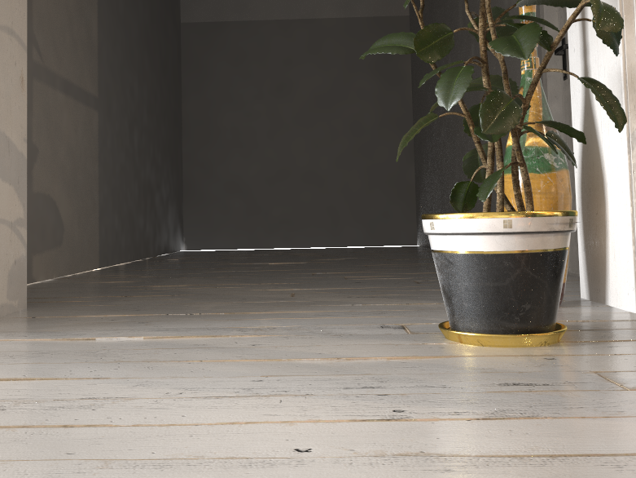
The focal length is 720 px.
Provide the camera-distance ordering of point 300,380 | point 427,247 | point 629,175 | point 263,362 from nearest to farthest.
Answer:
point 300,380, point 263,362, point 629,175, point 427,247

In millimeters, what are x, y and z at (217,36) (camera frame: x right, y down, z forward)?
(-1163, -2330, 8108)

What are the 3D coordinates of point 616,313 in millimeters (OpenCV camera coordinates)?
(858, 212, 2141)

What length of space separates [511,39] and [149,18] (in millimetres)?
5593

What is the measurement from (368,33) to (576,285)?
5.70 m

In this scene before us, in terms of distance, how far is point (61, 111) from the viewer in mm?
4143

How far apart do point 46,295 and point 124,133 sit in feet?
9.12

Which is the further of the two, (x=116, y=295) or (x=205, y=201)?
(x=205, y=201)

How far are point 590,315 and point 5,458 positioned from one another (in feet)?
5.50

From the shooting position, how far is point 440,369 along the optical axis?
4.65 ft

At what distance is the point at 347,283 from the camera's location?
3.34 m

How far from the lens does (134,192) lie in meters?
5.90

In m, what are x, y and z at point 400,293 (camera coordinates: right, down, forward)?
(0.32, 0.21, 2.85)

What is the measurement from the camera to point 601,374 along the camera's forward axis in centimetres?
134

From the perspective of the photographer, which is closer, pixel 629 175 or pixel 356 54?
pixel 629 175

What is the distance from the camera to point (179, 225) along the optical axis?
791cm

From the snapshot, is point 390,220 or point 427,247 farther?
point 390,220

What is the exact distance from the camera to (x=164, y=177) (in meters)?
7.13

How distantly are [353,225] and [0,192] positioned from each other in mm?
6023

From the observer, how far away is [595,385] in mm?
1249

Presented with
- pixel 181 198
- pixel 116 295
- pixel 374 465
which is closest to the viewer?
pixel 374 465

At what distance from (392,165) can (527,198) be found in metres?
6.52

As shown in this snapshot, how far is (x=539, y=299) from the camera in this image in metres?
1.63
